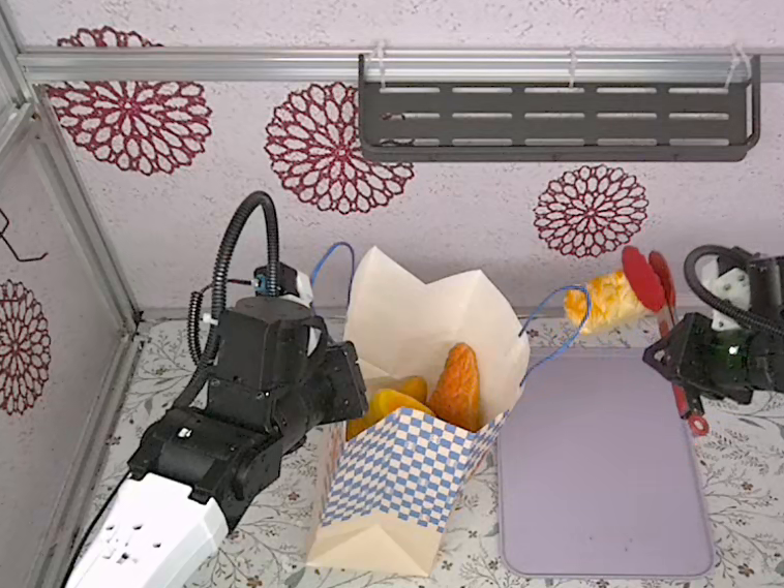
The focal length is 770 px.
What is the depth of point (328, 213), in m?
1.144
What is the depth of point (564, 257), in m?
1.216
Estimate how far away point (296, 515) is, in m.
1.009
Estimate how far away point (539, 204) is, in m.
1.139
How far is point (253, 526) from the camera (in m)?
0.996
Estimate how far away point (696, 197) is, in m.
1.137
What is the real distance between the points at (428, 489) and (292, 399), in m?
0.259
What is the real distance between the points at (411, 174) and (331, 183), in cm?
11.6
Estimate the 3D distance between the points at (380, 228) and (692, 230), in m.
0.476
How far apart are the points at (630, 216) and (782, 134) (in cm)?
23.1
